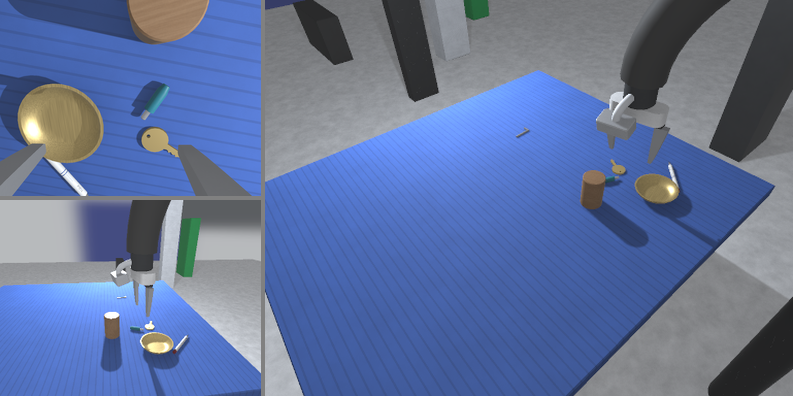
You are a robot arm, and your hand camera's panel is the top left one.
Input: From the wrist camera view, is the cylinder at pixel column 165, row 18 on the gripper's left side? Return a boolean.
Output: false
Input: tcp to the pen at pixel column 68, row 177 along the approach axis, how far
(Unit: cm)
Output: ~7.7 cm
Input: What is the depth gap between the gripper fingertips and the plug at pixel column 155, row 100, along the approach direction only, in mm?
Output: ~68 mm
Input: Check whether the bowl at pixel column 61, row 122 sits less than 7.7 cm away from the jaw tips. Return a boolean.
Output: false
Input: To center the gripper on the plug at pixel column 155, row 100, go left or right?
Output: right
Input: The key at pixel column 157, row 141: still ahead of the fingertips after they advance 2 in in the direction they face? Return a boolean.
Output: true
